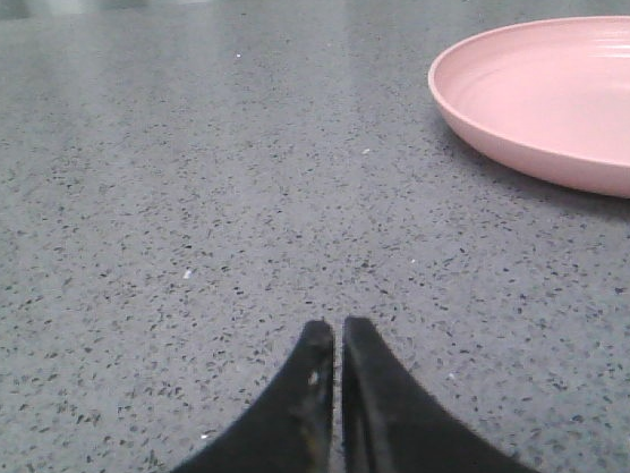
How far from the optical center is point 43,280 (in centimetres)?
22.7

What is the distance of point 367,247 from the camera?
0.227 meters

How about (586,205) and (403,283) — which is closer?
(403,283)

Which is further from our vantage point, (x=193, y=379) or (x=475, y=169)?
(x=475, y=169)

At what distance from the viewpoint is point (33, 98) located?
40.6 centimetres

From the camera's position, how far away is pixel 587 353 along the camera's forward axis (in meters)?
0.173

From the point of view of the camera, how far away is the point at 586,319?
185mm

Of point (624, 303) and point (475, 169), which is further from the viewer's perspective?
point (475, 169)

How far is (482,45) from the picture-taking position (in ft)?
1.135

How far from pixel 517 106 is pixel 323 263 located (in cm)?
17.2

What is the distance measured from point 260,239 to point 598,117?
199mm

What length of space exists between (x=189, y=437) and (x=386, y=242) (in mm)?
109

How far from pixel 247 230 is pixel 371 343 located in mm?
151

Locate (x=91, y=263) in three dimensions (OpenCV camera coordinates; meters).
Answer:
(-0.091, 0.011, 0.233)

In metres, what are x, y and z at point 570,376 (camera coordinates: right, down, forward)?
(0.077, 0.042, 0.167)

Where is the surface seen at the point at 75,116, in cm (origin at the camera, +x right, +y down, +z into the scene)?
(-15.6, -7.8, 37.1)

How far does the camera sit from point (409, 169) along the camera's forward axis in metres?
0.277

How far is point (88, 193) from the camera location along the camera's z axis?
0.283 metres

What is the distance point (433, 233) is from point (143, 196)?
141 millimetres

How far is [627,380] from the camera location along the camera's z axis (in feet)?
0.538

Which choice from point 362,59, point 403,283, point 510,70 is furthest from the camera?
point 362,59

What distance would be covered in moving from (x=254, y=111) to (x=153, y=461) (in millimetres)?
244

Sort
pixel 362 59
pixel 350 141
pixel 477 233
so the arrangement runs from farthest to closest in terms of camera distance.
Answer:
pixel 362 59 → pixel 350 141 → pixel 477 233
